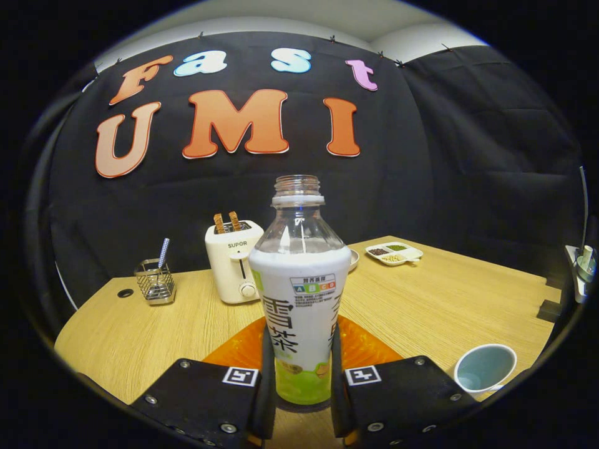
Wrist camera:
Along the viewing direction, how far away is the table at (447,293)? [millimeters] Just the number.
318
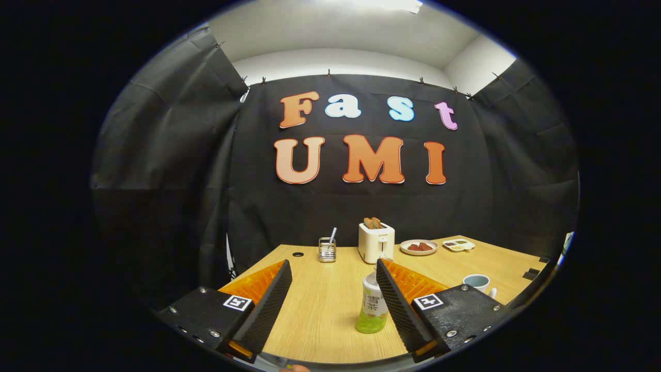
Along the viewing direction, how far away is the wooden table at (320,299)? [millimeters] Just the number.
358
